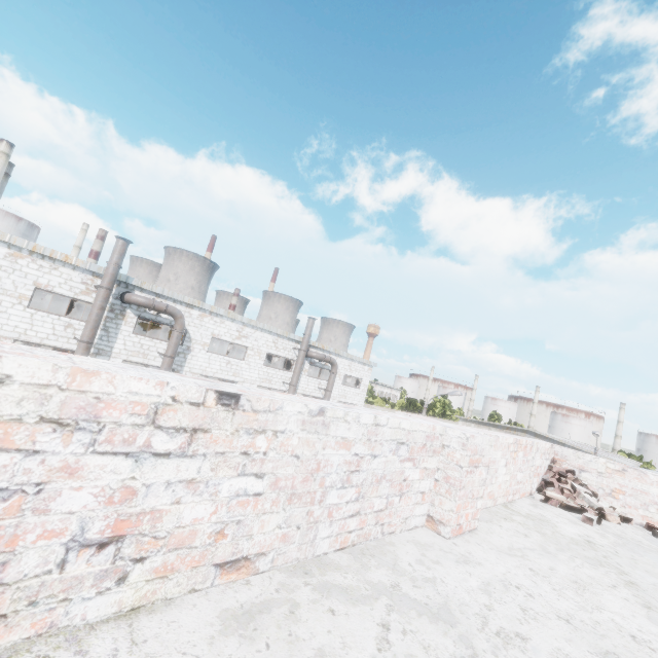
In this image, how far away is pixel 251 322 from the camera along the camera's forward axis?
23203 millimetres

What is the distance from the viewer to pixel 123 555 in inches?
44.1

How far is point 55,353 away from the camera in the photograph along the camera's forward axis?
44.4 inches

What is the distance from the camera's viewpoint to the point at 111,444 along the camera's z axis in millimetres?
1064

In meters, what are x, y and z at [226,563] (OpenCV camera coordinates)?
(-0.44, 1.00, 1.40)

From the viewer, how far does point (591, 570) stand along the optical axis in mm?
2672

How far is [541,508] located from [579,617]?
9.30 feet

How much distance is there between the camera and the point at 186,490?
4.11ft

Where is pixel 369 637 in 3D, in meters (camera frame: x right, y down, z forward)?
(0.16, 1.25, 1.33)

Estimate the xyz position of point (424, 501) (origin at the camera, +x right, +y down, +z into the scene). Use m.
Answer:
(0.75, 1.36, 2.59)

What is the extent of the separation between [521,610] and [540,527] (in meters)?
2.05

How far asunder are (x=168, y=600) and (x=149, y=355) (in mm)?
20358

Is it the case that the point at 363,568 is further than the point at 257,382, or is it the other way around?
the point at 257,382

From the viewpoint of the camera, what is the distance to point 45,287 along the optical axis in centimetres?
1566

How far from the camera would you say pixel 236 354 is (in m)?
42.9

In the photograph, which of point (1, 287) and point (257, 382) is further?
point (257, 382)

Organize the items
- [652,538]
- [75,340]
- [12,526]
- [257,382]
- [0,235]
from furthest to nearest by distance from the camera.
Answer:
[257,382]
[75,340]
[0,235]
[652,538]
[12,526]

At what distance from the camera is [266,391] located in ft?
5.73

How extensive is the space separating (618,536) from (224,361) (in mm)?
21221

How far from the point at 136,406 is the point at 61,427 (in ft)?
0.65

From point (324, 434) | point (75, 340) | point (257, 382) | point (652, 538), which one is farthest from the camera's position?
point (257, 382)

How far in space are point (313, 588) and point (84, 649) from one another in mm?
890

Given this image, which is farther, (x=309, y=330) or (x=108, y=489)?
(x=309, y=330)
